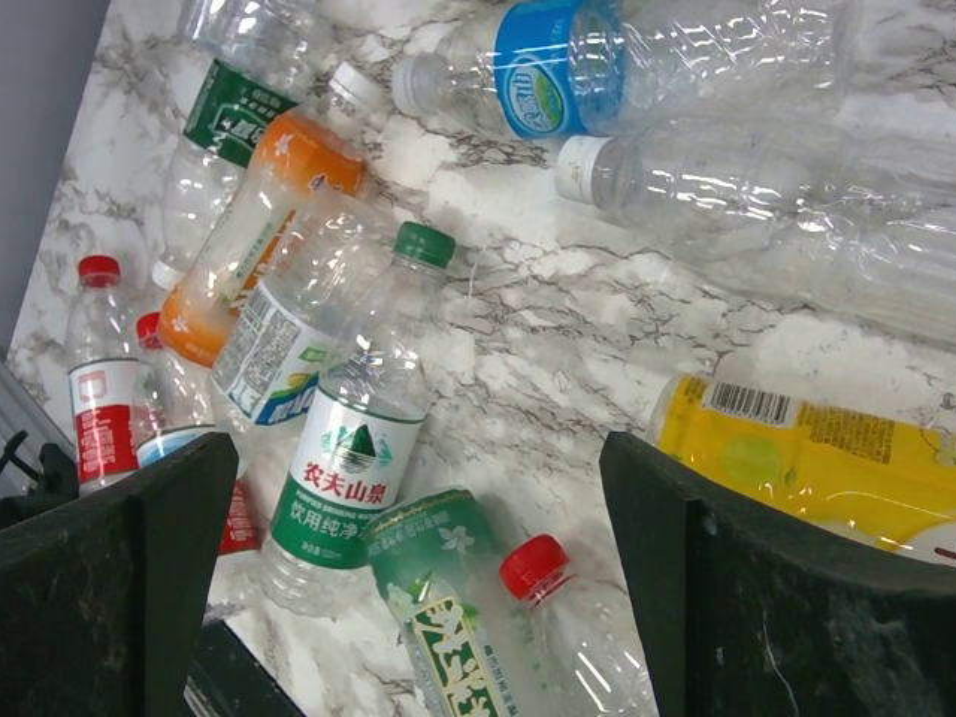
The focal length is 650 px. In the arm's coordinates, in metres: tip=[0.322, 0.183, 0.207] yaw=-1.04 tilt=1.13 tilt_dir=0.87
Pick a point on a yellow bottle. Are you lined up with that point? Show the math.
Yellow bottle: at (916, 492)
Going straight down, the gripper lands at: (660, 447)
Gap right in the picture ≈ 0.096 m
Gap up in the picture ≈ -0.016 m
Picture right, in the arm's axes = (cos(yaw), sin(yaw)) = (cos(-1.04), sin(-1.04)) = (0.506, -0.862)
Picture up, in the arm's axes = (-sin(yaw), cos(yaw)) = (0.862, 0.506)
Move = gap right × picture right + gap up × picture up = 0.096 × (0.506, -0.862) + (-0.016) × (0.862, 0.506) = (0.035, -0.091) m
Target = tip + move = (0.322, 0.183) + (0.035, -0.091) = (0.357, 0.092) m
Length of the move = √(0.035² + (-0.091)²) = 0.097 m
Lined up (within 0.02 m)? 0.097 ≥ 0.02, so no
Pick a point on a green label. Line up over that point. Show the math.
Green label: at (239, 105)
Going straight down, the gripper lands at: (660, 447)
Gap right in the picture ≈ -0.242 m
Gap up in the picture ≈ 0.226 m
Picture right, in the arm's axes = (cos(yaw), sin(yaw)) = (cos(-1.04), sin(-1.04)) = (0.506, -0.862)
Picture up, in the arm's axes = (-sin(yaw), cos(yaw)) = (0.862, 0.506)
Move = gap right × picture right + gap up × picture up = -0.242 × (0.506, -0.862) + 0.226 × (0.862, 0.506) = (0.072, 0.323) m
Target = tip + move = (0.322, 0.183) + (0.072, 0.323) = (0.394, 0.506) m
Length of the move = √(0.072² + 0.323²) = 0.331 m
Lined up before the move (within 0.02 m)? 0.331 ≥ 0.02, so no
